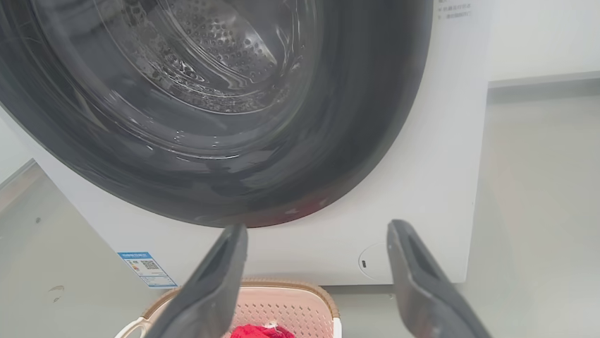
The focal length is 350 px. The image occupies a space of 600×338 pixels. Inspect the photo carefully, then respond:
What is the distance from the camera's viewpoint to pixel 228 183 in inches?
17.98

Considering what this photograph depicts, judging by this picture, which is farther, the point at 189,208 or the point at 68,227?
the point at 68,227

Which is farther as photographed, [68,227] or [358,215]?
[68,227]

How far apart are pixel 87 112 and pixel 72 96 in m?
0.022

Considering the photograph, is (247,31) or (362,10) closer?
(362,10)

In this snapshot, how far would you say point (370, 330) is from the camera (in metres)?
0.538

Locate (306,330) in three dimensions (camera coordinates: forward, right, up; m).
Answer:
(0.522, 0.009, -0.253)

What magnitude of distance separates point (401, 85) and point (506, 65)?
2.488ft

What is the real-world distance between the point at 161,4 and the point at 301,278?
44.5 centimetres

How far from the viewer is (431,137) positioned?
0.379m

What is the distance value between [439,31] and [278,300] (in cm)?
40.4

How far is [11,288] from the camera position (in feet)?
2.612

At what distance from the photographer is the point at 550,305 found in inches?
17.39

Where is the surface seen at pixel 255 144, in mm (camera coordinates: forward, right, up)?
(441, -56, 30)

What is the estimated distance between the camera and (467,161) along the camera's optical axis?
394 mm

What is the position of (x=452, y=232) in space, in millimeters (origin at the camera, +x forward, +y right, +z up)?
(480, 218, -90)

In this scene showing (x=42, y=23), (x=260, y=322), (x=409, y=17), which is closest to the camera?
(x=409, y=17)

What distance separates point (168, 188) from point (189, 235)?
11.1 cm

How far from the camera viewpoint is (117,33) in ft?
1.295

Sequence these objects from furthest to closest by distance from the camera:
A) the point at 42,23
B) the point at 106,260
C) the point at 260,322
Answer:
the point at 106,260 → the point at 260,322 → the point at 42,23

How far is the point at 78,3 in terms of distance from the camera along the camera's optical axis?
0.367 metres

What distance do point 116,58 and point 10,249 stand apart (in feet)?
2.751

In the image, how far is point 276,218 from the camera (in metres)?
0.460
